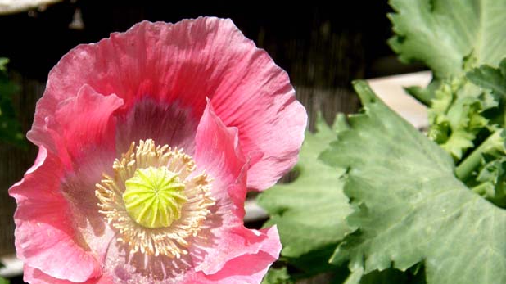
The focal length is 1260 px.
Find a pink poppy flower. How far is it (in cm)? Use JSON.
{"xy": [155, 173], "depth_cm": 40.4}
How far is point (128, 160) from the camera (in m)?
0.42
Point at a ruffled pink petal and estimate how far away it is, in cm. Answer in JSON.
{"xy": [193, 81], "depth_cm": 39.3}
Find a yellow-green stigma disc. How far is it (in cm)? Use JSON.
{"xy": [154, 196], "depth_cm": 39.9}
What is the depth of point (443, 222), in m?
0.47
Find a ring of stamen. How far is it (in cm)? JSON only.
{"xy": [180, 211], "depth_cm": 40.9}
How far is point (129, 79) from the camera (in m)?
0.39
